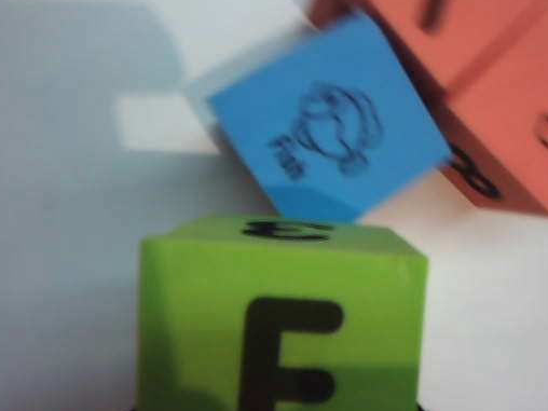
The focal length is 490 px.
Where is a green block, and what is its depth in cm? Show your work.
Pixel: (282, 358)
Edge pixels: (138, 345), (421, 351)
Size in the image = √((421 - 138)² + (351 - 345)²) = 283 px
Actual size ≈ 4.6 cm
Distance from the camera = focal length × actual size / size in the image = 490 × 4.6 / 283 = 8.0 cm
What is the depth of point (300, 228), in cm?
10.8
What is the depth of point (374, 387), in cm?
8.3
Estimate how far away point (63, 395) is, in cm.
17.5
